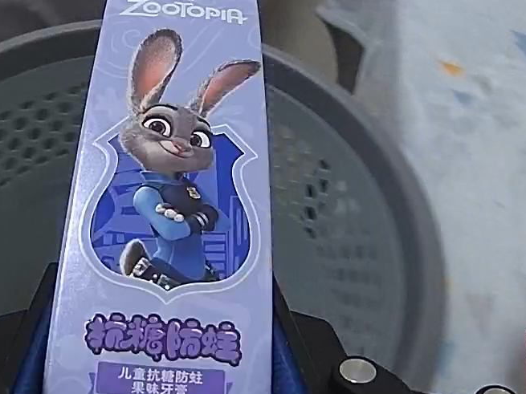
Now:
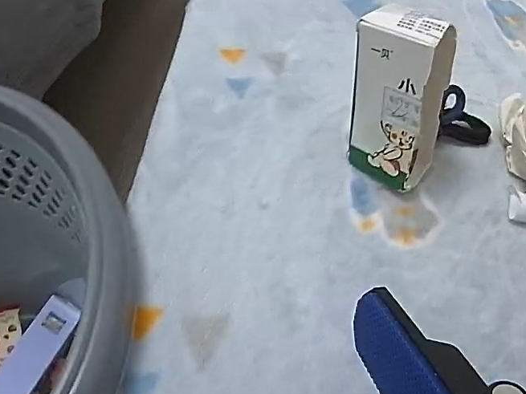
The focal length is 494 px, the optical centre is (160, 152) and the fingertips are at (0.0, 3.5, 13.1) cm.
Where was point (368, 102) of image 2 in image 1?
out of view
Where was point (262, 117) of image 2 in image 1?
[486, 130]
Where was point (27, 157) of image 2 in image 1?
[287, 123]
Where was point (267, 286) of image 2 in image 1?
[511, 272]
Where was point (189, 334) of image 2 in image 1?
[472, 310]
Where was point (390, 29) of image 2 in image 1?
out of view
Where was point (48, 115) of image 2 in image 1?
[331, 85]
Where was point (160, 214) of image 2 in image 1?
[436, 198]
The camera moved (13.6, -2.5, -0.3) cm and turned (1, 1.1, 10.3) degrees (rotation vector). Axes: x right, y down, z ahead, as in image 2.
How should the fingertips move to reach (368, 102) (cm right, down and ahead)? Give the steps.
Match in image 1: out of view, so can't triangulate
Estimated depth ≈ 21.3 cm
Right of the camera ≈ 9.6 cm
Down from the camera ≈ -2.3 cm
From the fingertips = (right, down, depth) - fingertips = (9.6, -2.3, 21.3) - (0.0, 3.5, 13.1) = (9.6, -5.8, 8.2) cm
Would closing now pinch that exact spot? no
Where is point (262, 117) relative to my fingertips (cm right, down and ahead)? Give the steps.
Match in image 1: (486, 130)
Lens distortion: too large to triangulate
Estimated depth ≈ 26.5 cm
Right of the camera = (x - centre x) × depth / focal length = (262 - 160) × 26.5 / 494 = 5.5 cm
Down from the camera = (y - centre y) × depth / focal length = (117 - 152) × 26.5 / 494 = -1.9 cm
From the fingertips = (right, down, depth) - fingertips = (5.5, -1.9, 26.5) - (0.0, 3.5, 13.1) = (5.5, -5.4, 13.4) cm
Would closing now pinch that exact spot? no
